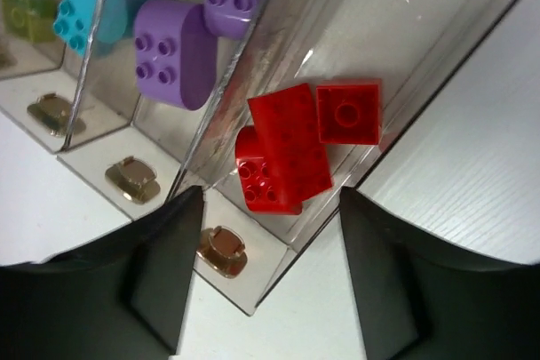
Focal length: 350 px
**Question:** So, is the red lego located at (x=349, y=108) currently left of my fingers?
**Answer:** nope

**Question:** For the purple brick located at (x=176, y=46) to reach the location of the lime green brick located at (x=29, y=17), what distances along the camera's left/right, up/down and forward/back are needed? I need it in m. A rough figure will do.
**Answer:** 0.12 metres to the left / 0.04 metres up / 0.06 metres forward

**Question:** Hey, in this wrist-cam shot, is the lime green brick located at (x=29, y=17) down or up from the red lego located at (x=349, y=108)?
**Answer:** up

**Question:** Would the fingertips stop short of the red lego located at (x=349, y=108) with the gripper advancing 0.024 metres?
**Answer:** yep

